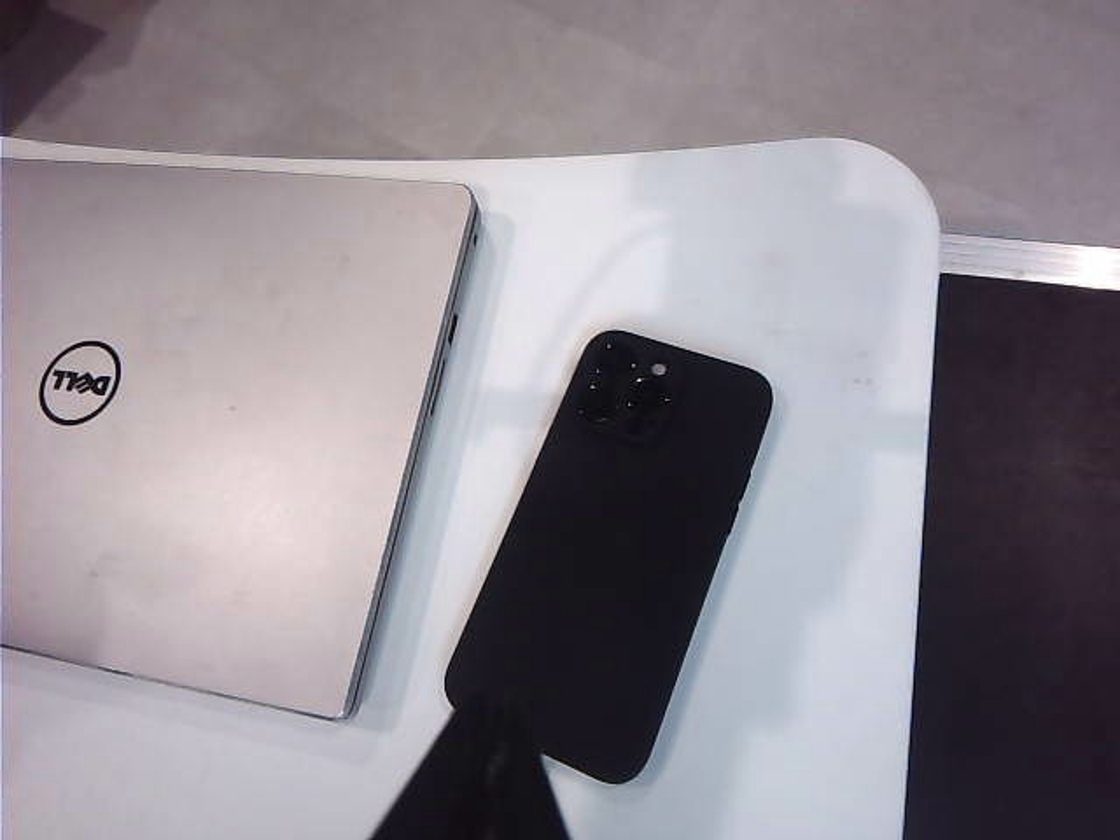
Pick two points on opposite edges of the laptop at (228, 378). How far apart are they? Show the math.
Physical span ≈ 23.2 cm
Edges: (209, 690), (241, 173)
Apparent span = sqrt((241 - 209)^2 + (690 - 173)^2) = 518 px
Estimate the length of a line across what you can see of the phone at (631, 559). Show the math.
Physical span ≈ 7.8 cm
Edges: (513, 517), (707, 587)
Apparent span = sqrt((707 - 513)^2 + (587 - 517)^2) = 206 px
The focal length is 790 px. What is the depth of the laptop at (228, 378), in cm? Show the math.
Distance from the camera = focal length * physical span / apparent span = 790 * 23.2 / 518 = 35.4 cm
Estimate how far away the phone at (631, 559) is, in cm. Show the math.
Distance from the camera = focal length * physical span / apparent span = 790 * 7.8 / 206 = 29.9 cm
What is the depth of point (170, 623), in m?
0.312
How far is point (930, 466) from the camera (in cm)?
44.3
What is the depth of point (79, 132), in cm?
139.4
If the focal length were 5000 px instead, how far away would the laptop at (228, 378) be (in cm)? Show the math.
Distance from the camera = focal length * physical span / apparent span = 5000 * 23.2 / 518 = 223.9 cm
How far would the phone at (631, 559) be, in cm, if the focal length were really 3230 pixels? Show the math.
Distance from the camera = focal length * physical span / apparent span = 3230 * 7.8 / 206 = 122.3 cm
